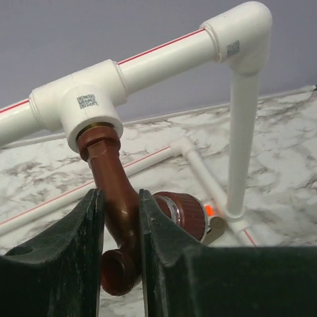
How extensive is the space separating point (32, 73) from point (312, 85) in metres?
0.635

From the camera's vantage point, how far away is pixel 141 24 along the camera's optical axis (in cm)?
52.2

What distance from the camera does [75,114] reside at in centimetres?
17.2

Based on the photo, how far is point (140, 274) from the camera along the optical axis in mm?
126

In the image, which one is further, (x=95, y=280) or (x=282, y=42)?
(x=282, y=42)

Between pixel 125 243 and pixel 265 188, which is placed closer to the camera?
pixel 125 243

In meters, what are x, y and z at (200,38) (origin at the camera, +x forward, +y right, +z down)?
(0.204, 0.029, -0.084)

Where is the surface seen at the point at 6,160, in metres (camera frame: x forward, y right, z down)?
(0.698, -0.388, 0.006)

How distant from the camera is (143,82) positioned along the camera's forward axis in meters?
0.200

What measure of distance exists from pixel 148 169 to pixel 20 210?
0.966ft

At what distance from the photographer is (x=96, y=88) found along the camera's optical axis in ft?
0.602

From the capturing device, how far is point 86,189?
0.603 metres

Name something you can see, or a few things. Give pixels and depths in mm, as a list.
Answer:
- white tee (77, 99): 177 mm

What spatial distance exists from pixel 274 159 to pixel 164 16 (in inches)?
13.67

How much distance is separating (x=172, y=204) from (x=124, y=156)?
0.493 metres

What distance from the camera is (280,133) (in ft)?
2.065

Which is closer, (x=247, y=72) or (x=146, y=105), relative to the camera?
(x=247, y=72)

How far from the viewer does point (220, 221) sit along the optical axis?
1.657 ft
